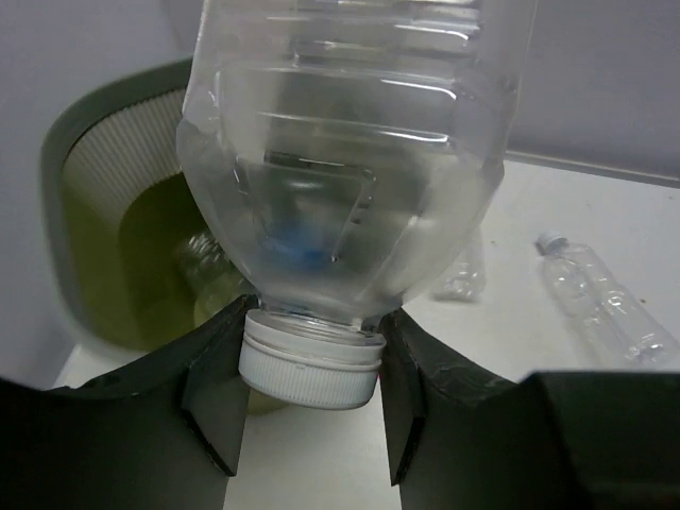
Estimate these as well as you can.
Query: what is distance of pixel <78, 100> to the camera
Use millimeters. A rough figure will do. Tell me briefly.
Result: Maybe 318 millimetres.
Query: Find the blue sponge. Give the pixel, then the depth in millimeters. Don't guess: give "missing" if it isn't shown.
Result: missing
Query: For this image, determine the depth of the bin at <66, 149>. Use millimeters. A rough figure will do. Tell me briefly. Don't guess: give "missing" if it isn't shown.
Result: That's 309 millimetres.
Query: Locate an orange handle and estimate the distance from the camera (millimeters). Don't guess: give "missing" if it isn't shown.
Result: missing
